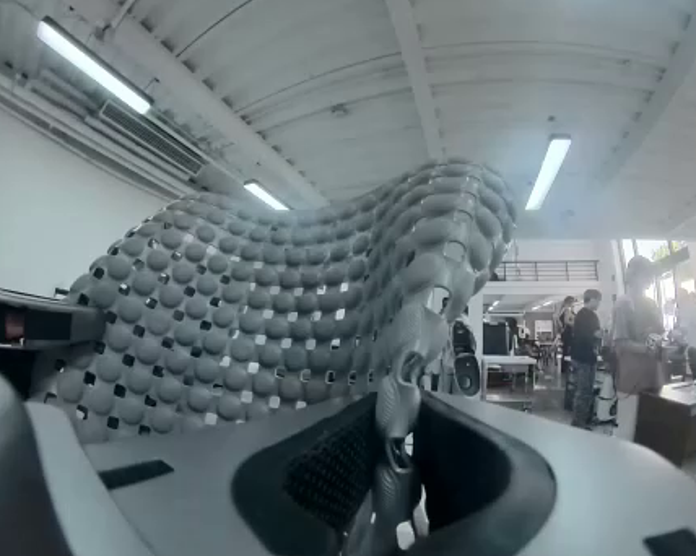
(1) Estimate the camera's range to the spot at pixel x=519, y=117. Measure in m. A rough figure will do. Digits only.
Solution: 1.5
(2) Estimate the camera's range to the spot at pixel x=405, y=49. Measure in m. A rough figure will do. Digits only.
Solution: 1.1
(3) Estimate the camera's range to the spot at pixel x=246, y=156. Measure in m. A rough figure will do. Digits only.
Solution: 2.6
(4) Estimate the camera's range to the spot at pixel x=574, y=85. Measure in m. A rough figure will do. Digits only.
Solution: 1.0
(5) Estimate the camera's range to the spot at pixel x=563, y=173. Measure in m. A rough figure will do. Digits only.
Solution: 1.9
(6) Estimate the camera's range to the spot at pixel x=293, y=62. Measure in m. A rough figure will do. Digits only.
Solution: 1.5
(7) the depth at the spot at pixel x=274, y=204 (m)? A rough figure will do. Digits only.
Solution: 2.9
